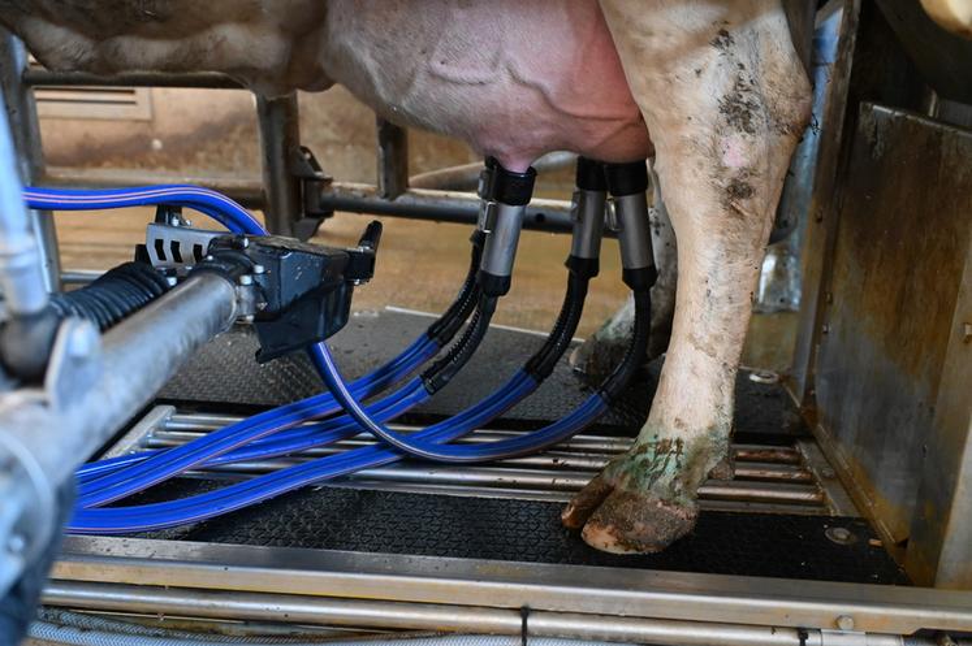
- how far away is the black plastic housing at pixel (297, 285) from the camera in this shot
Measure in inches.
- around 67.6 inches
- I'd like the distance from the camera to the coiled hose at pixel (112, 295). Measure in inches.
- around 55.1 inches
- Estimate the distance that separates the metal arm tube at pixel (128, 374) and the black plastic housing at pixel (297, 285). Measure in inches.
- around 19.4 inches
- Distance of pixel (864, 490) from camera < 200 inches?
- yep
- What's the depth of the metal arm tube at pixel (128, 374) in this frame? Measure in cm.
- around 124.6 centimeters
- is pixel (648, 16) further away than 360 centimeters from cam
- nope
